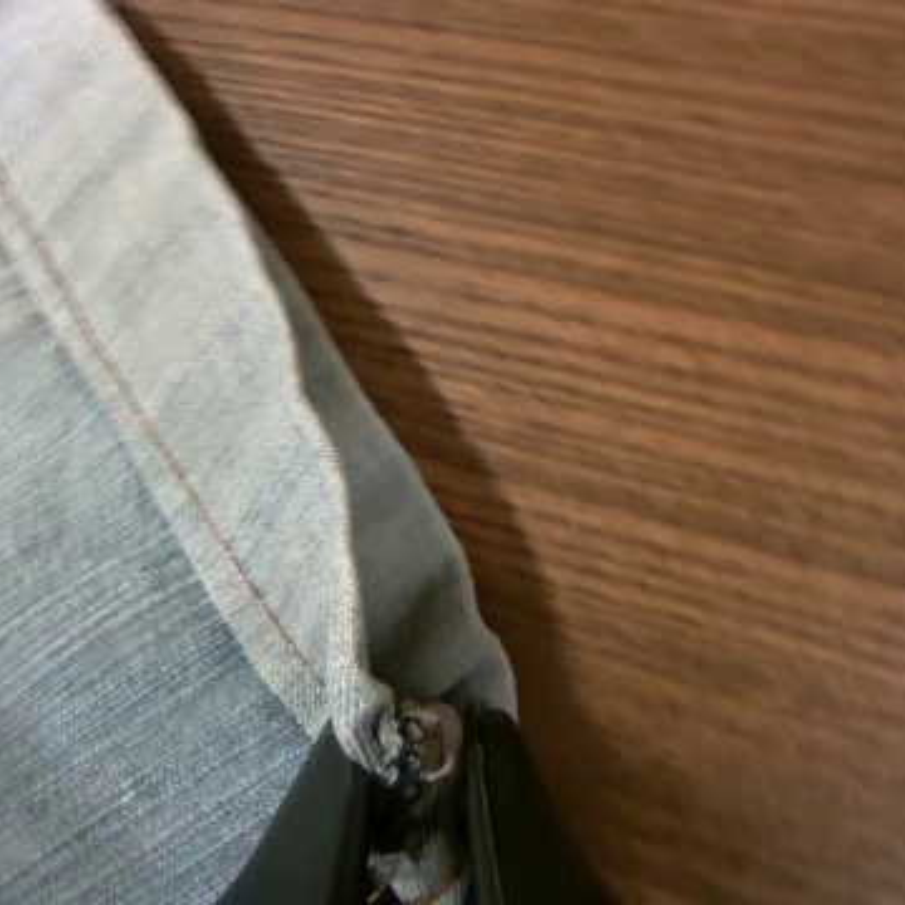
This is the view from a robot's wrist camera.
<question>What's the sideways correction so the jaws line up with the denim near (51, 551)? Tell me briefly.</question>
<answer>2.2in left, roughly.</answer>
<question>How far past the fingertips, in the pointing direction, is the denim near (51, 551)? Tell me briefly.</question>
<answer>Looks like 1.1in.</answer>
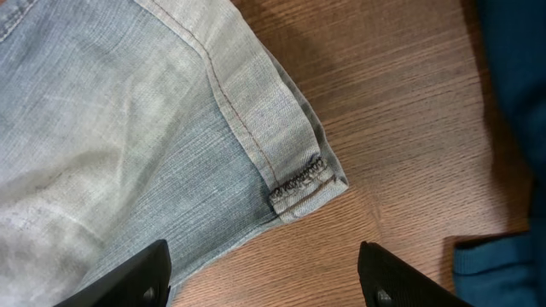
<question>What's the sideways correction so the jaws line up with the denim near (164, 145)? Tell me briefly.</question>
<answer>2.6in left, roughly.</answer>
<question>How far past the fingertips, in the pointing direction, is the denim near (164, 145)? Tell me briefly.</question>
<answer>Looks like 3.3in.</answer>
